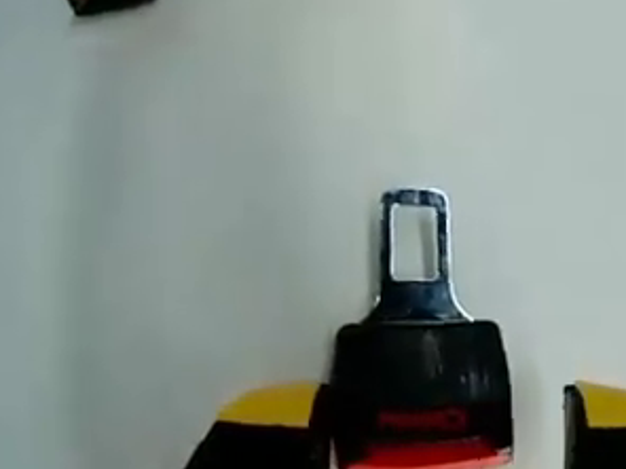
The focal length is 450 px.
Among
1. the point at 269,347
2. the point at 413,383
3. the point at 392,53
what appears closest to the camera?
the point at 413,383

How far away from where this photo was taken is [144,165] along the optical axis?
165 millimetres

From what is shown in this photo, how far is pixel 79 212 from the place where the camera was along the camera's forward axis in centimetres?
16.4

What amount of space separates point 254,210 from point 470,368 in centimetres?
8.8

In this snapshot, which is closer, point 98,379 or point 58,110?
point 98,379

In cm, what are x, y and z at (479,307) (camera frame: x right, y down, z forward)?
(5.3, 2.5, 13.9)

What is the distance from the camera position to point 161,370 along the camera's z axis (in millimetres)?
145

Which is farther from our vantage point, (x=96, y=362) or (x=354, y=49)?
(x=354, y=49)

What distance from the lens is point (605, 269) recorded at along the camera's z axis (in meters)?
0.136

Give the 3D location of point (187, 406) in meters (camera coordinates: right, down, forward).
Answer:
(-0.045, 0.058, 0.141)

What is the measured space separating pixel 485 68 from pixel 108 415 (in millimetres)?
197

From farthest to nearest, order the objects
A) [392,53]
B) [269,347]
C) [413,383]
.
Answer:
[392,53]
[269,347]
[413,383]

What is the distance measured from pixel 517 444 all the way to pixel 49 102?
0.237 m

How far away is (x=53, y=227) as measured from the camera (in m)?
0.163

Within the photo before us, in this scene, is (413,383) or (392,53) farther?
(392,53)

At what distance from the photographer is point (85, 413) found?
0.144m

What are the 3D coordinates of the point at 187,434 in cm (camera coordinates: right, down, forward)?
(-4.6, 6.7, 13.9)

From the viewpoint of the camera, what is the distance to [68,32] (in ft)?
0.628

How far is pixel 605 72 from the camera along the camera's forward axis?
0.155 meters

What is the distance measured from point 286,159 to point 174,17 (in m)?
0.094

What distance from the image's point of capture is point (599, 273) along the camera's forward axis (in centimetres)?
13.6

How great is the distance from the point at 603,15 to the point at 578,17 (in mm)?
16

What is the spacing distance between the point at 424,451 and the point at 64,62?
8.70 inches
